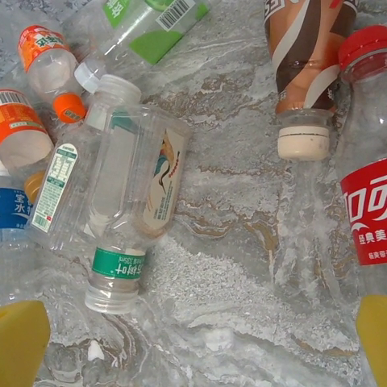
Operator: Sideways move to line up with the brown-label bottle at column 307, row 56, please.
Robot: It's 6.5 cm to the right.
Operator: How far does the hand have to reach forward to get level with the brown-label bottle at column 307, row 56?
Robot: Approximately 13.8 cm.
